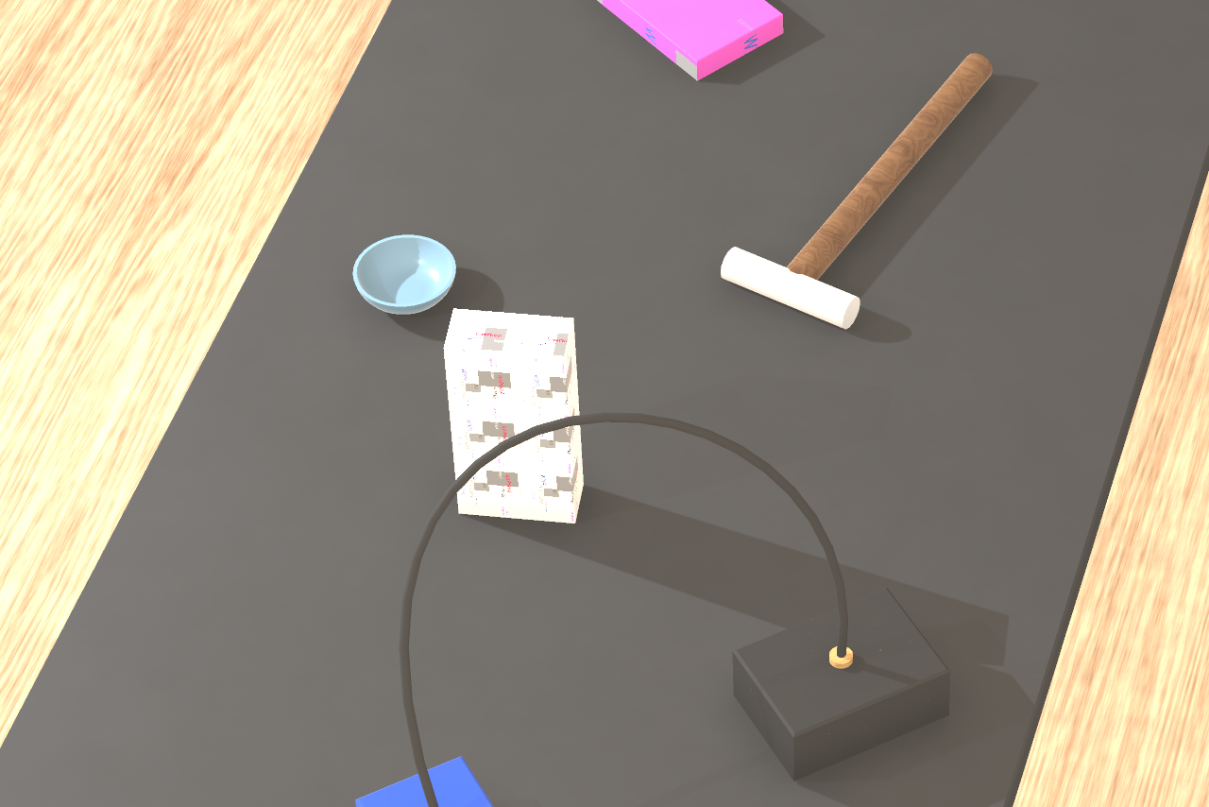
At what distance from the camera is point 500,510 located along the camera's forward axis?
312.2 cm

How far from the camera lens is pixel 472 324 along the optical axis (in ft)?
9.911

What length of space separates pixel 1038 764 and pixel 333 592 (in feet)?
3.958

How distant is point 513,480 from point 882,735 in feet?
1.135

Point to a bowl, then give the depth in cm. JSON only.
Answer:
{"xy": [404, 273], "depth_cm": 330.8}

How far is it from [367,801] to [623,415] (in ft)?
1.069

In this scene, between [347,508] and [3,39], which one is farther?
[3,39]

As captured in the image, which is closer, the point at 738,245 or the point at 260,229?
the point at 738,245

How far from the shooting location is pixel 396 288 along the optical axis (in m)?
3.296

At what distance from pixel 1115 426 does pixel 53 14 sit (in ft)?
6.878

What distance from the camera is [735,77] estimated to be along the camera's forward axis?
346.1 cm

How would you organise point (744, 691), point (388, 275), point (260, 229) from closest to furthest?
point (744, 691) → point (388, 275) → point (260, 229)

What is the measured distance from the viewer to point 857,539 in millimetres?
3100

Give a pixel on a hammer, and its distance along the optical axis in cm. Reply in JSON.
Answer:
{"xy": [856, 210], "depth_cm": 331.0}

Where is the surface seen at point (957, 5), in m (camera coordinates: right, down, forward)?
(0.294, -0.332, 3.514)

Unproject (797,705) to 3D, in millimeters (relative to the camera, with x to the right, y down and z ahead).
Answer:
(134, 209, 2924)

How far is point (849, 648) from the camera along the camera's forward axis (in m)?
2.952

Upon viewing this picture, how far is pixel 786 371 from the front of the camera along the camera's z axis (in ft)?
10.573

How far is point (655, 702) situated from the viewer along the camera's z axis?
2.998 m
